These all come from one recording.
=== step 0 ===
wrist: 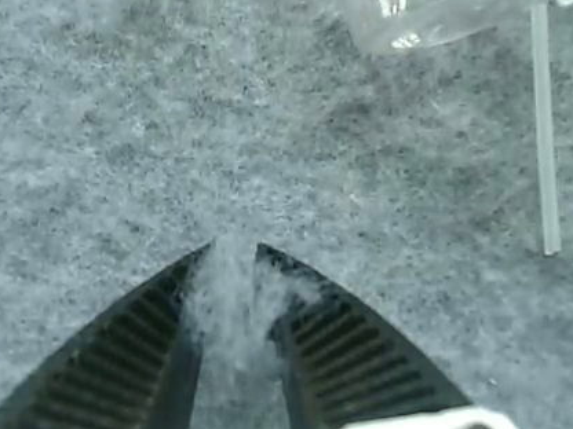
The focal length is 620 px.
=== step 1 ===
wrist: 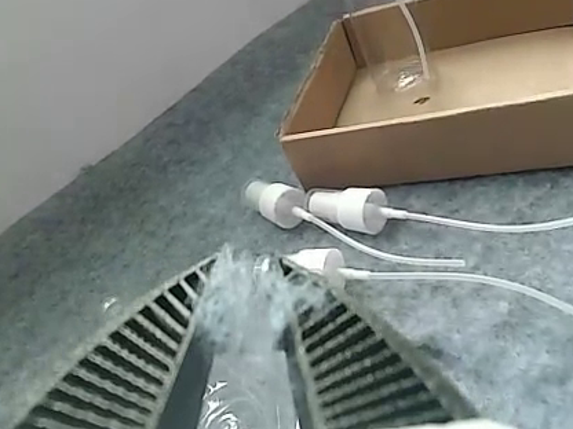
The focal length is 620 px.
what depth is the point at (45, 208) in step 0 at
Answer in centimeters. Somewhere near 13.6cm.
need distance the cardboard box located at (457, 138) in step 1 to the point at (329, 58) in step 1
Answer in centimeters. Close to 14.3cm.
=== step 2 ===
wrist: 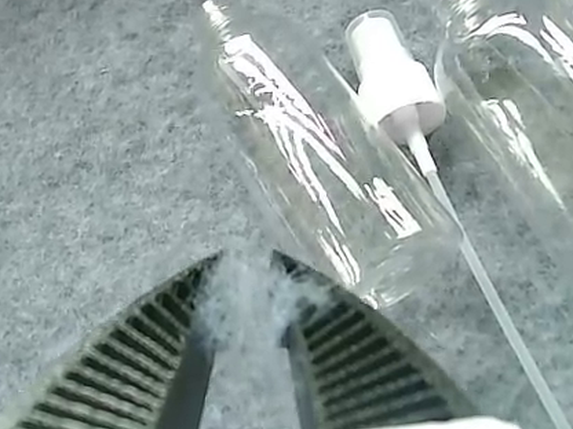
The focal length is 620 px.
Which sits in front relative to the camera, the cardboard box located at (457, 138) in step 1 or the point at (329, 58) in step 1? The cardboard box located at (457, 138) in step 1.
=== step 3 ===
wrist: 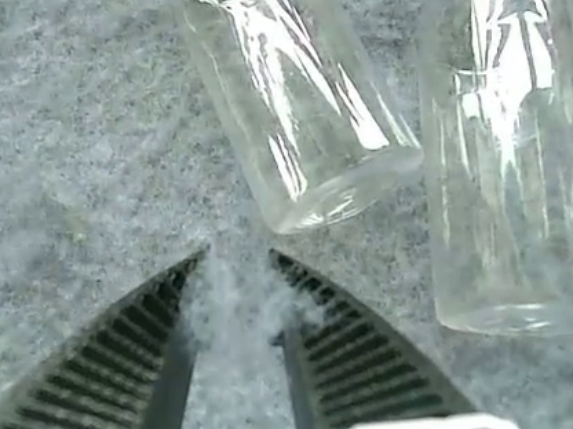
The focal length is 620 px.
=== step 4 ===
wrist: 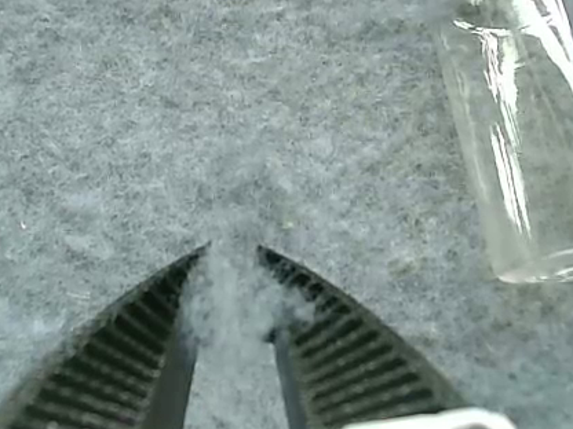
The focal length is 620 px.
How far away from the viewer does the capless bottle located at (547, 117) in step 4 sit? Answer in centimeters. Depth: 15.7cm.
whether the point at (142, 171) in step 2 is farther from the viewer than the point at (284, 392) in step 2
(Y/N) Y.
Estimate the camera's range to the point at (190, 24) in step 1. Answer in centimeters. Maybe 54.7cm.
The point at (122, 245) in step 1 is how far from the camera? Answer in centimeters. It's about 40.6cm away.
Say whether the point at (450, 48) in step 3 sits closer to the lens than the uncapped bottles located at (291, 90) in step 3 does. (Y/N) N.
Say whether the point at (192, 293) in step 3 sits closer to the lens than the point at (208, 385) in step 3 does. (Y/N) Y.
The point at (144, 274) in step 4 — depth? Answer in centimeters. The camera is 16.7cm from the point at (144, 274) in step 4.
